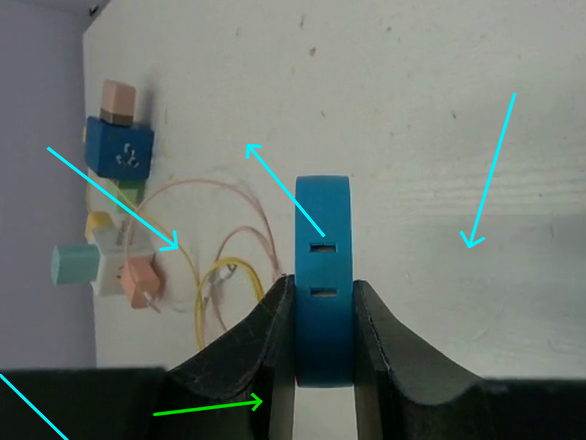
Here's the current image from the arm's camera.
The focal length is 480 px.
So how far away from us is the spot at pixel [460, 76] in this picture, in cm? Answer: 24.5
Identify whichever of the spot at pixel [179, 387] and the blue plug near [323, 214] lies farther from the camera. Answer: blue plug near [323, 214]
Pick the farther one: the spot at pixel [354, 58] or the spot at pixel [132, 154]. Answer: spot at pixel [132, 154]
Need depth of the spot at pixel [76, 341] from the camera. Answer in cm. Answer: 79.0
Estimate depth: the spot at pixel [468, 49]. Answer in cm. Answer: 24.1
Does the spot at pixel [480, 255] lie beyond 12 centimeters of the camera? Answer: Yep
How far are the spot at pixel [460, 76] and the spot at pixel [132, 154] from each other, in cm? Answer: 41.5
